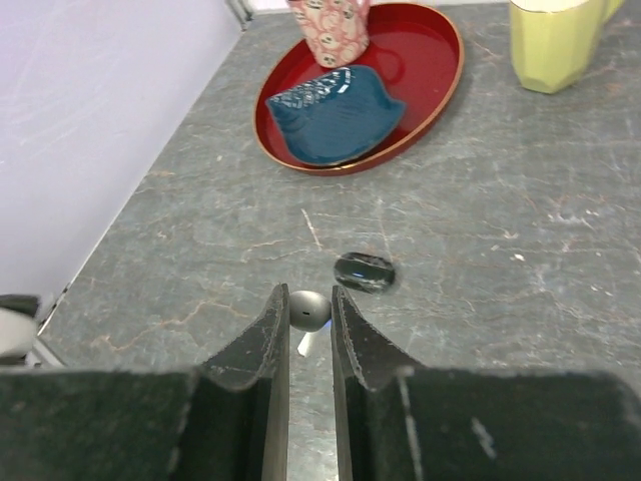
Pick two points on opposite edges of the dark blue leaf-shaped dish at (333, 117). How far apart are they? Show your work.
Physical size ≈ 14.5 cm
Edge pixels: (285, 139), (388, 95)
Size in the image = √((388 − 285)² + (139 − 95)²) = 112 px
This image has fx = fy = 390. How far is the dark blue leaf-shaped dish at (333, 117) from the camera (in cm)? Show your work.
Distance from the camera = focal length × physical size ÷ size in the image = 390 × 14.5 ÷ 112 = 50.5 cm
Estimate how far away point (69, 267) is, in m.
0.700
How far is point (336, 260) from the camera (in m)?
0.450
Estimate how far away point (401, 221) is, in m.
0.437
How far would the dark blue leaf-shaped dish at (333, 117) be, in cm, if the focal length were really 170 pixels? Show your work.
Distance from the camera = focal length × physical size ÷ size in the image = 170 × 14.5 ÷ 112 = 22.0 cm
